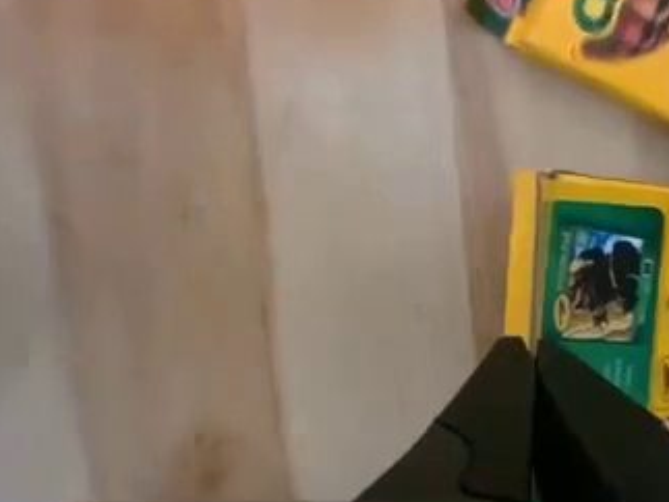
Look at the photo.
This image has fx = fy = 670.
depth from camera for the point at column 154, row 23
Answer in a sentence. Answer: The point at column 154, row 23 is at a depth of 144 millimetres.
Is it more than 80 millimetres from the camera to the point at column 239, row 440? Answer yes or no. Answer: Yes
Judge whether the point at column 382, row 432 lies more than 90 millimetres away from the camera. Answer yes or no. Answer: Yes
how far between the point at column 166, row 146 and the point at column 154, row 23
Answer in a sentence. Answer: The segment joining the point at column 166, row 146 and the point at column 154, row 23 has a length of 24 millimetres.
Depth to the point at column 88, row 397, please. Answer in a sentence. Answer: The camera is separated from the point at column 88, row 397 by 149 millimetres.
